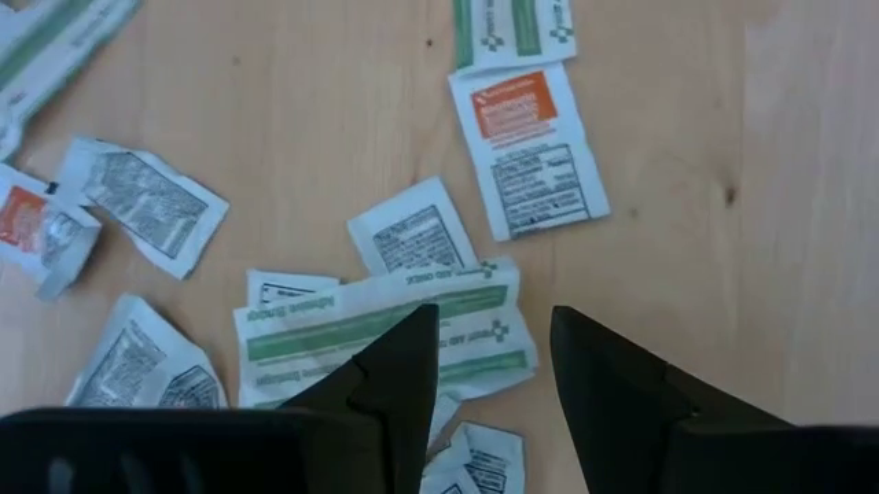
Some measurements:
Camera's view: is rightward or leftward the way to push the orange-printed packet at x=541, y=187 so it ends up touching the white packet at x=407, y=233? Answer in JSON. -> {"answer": "leftward"}
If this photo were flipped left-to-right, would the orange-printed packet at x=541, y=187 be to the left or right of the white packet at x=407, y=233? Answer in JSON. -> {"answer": "left"}
